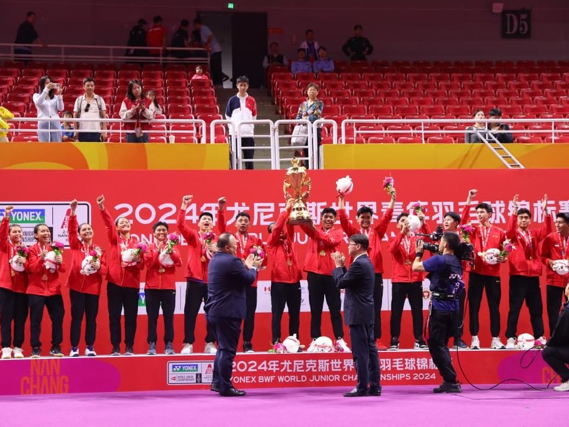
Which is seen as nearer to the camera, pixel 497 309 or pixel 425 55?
pixel 497 309

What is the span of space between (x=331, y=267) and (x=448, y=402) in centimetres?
242

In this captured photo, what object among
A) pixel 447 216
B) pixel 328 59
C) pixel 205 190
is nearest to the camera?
pixel 447 216

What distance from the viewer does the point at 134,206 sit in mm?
10357

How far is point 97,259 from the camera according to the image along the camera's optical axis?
29.2 feet

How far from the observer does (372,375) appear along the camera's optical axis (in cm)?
790

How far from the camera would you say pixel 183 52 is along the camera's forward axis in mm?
17068

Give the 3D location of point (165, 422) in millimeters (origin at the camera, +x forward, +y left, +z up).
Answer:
(6522, 968, -1692)

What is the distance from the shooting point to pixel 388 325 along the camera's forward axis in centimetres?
1048

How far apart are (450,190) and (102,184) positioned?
4570 millimetres

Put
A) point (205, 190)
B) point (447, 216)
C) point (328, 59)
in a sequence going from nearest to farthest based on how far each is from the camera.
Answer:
point (447, 216) → point (205, 190) → point (328, 59)

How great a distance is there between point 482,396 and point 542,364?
137cm

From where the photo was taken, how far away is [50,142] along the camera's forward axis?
35.1ft

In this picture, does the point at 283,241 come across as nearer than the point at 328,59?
Yes

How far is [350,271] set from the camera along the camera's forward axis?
7701 millimetres

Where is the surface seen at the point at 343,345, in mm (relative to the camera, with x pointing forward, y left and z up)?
(9186, -678, -1507)

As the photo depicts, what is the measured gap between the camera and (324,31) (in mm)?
18701

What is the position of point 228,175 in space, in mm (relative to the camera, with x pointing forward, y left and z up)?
(10518, 727, 490)

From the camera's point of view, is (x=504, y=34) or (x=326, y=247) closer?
(x=326, y=247)

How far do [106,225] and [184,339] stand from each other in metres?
1.56

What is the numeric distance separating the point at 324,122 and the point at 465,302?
301 centimetres

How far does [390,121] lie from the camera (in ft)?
36.3

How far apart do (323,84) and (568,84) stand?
16.6ft
